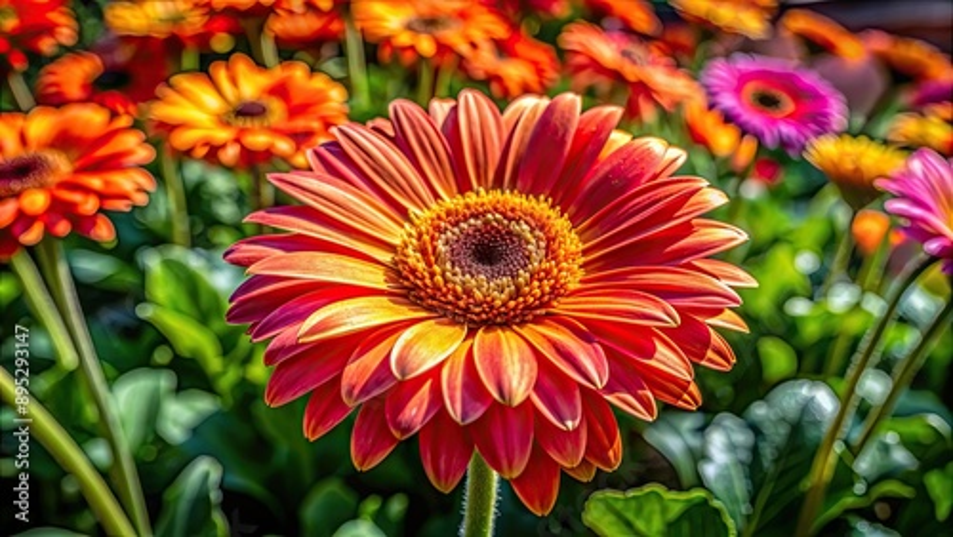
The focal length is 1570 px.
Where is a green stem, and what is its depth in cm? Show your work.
Position in the image: (44, 309)
Edges: (18, 254), (75, 368)
Apparent size = √((75 − 18)² + (368 − 254)²) = 127 px
Actual size ≈ 2.9 cm
Depth = focal length × actual size / apparent size = 1570 × 2.9 / 127 = 35.9 cm
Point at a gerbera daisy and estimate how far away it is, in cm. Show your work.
Position in the image: (490, 288)
Edges: (235, 292), (750, 284)
Apparent size = √((750 − 235)² + (292 − 284)²) = 515 px
Actual size ≈ 10.2 cm
Depth = focal length × actual size / apparent size = 1570 × 10.2 / 515 = 31.1 cm
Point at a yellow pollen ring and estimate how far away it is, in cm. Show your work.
Position in the image: (488, 258)
Edges: (395, 259), (580, 254)
Apparent size = √((580 − 395)² + (259 − 254)²) = 185 px
Actual size ≈ 3.9 cm
Depth = focal length × actual size / apparent size = 1570 × 3.9 / 185 = 33.1 cm
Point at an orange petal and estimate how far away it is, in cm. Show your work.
Position in the image: (359, 317)
Edges: (302, 326), (433, 313)
Apparent size = √((433 − 302)² + (326 − 313)²) = 132 px
Actual size ≈ 2.5 cm
Depth = focal length × actual size / apparent size = 1570 × 2.5 / 132 = 29.7 cm
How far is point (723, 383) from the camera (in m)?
0.432
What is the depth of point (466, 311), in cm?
31.7
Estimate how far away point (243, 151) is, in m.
0.396
